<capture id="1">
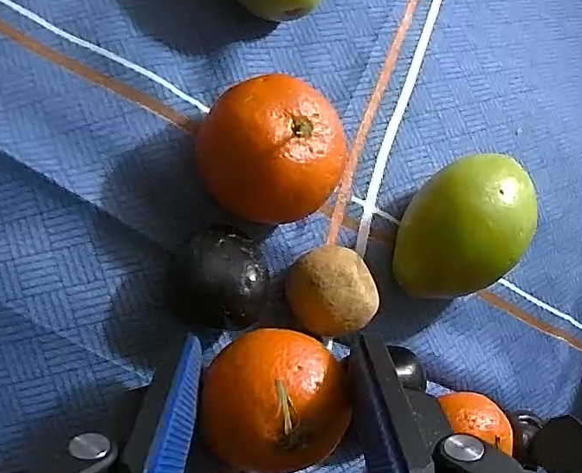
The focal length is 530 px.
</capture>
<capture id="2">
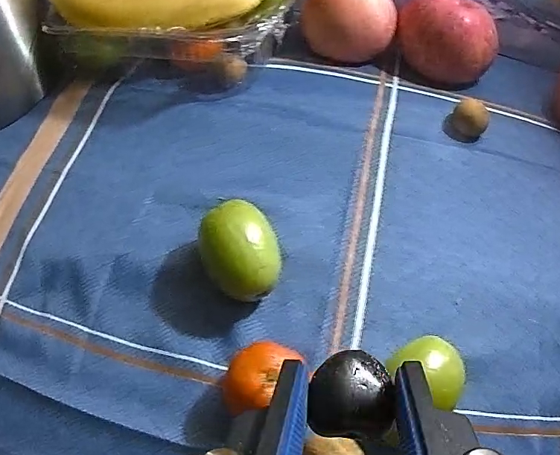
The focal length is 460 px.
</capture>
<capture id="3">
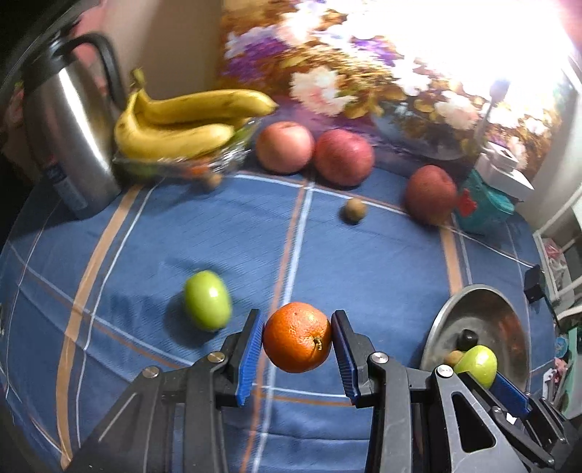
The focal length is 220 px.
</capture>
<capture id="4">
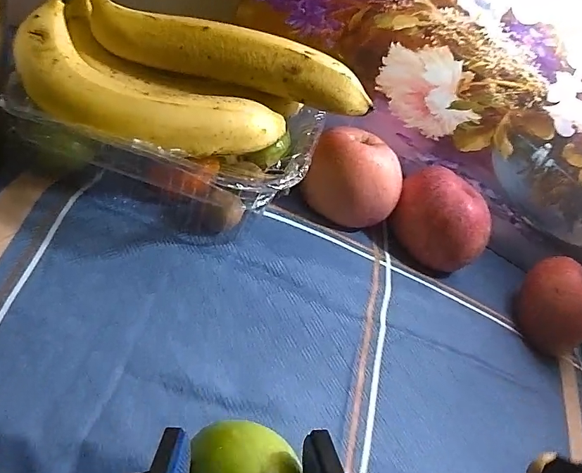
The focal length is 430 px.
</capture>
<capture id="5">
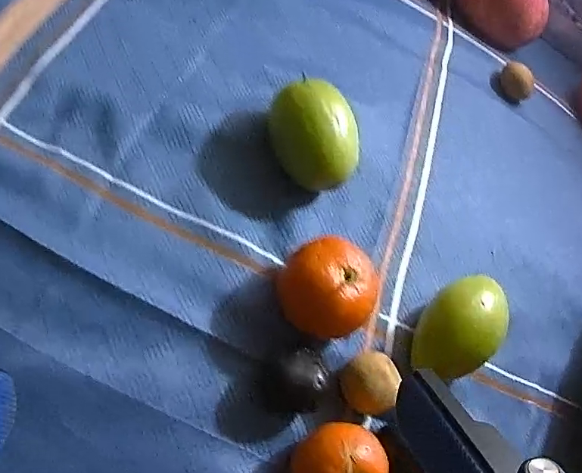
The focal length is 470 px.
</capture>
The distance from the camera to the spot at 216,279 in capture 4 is 0.236 m.
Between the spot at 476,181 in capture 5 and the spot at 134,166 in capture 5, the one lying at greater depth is the spot at 476,181 in capture 5.
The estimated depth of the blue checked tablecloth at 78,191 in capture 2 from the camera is 0.266 m.
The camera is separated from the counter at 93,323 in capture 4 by 0.192 m.
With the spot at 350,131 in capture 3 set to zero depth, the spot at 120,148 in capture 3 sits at -0.081 m.
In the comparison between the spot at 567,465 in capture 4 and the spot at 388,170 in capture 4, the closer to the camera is the spot at 567,465 in capture 4.
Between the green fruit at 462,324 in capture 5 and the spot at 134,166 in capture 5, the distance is 0.152 m.
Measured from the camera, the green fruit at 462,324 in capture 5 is 0.180 m away.
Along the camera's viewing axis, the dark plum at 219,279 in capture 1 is 0.128 m out.
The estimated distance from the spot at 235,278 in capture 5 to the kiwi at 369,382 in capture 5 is 0.068 m.
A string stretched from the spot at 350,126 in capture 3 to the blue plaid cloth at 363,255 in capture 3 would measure 0.184 m.
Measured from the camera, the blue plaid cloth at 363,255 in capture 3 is 0.229 m away.
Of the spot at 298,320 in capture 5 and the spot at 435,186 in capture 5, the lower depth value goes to the spot at 298,320 in capture 5.
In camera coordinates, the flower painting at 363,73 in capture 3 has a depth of 0.203 m.
